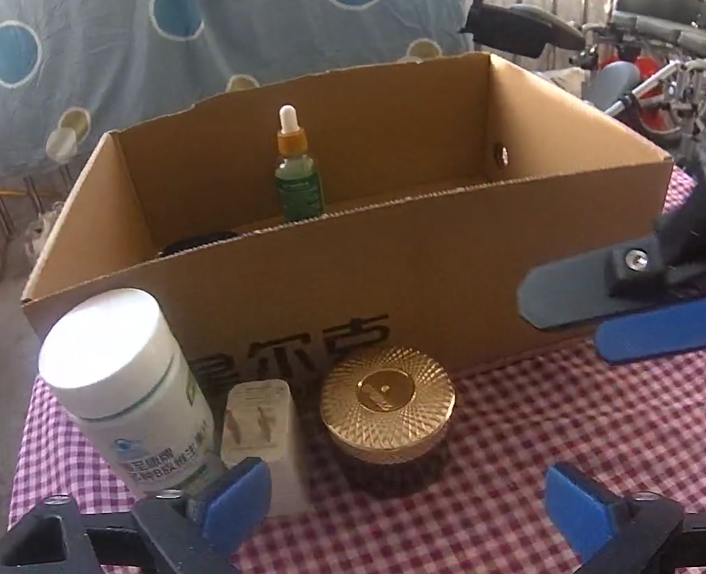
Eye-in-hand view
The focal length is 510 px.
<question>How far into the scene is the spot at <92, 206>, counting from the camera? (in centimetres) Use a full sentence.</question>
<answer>The camera is separated from the spot at <92, 206> by 27.7 centimetres.</answer>
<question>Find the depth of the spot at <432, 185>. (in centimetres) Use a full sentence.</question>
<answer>The spot at <432, 185> appears at a camera distance of 41.9 centimetres.</answer>
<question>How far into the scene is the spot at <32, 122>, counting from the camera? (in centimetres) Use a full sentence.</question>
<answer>The image puts the spot at <32, 122> at a depth of 131.6 centimetres.</answer>
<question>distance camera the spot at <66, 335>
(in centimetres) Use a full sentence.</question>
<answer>The spot at <66, 335> lies at roughly 16.4 centimetres from the camera.</answer>
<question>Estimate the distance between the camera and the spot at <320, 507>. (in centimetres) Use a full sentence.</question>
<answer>The distance from the camera to the spot at <320, 507> is 20.9 centimetres.</answer>
